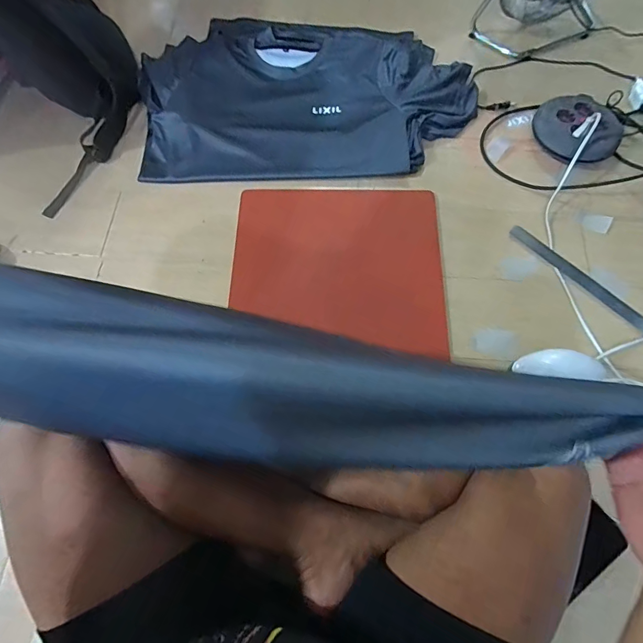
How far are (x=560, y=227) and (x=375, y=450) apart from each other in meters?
0.68

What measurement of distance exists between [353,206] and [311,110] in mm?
294

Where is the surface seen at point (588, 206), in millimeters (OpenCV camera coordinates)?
(518, -224, 764)

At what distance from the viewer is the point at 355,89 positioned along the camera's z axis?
848mm

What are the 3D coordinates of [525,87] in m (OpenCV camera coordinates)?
(0.447, -0.513, 0.863)

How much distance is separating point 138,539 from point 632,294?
0.84 meters

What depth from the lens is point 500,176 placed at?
79.3 centimetres

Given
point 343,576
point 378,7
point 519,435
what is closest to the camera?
point 519,435

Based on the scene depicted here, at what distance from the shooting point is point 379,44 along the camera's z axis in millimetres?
888

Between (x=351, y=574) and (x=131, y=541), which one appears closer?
(x=131, y=541)

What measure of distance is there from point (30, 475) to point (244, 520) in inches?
9.33

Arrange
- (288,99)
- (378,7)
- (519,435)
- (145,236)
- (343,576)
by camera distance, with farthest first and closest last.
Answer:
(378,7) → (288,99) → (145,236) → (343,576) → (519,435)

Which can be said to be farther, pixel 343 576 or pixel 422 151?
pixel 422 151

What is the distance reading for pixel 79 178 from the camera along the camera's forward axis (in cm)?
82.8

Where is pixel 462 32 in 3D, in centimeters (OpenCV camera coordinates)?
(34.1, -70.0, 95.2)

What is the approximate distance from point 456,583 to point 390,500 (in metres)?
0.11

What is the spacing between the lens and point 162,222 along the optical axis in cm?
75.4

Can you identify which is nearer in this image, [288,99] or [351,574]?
[351,574]

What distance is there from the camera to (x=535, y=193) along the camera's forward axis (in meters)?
0.77

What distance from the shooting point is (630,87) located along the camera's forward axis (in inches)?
32.91

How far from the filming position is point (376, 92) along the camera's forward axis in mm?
837

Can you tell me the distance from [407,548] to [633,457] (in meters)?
0.26

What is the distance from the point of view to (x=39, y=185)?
0.84m
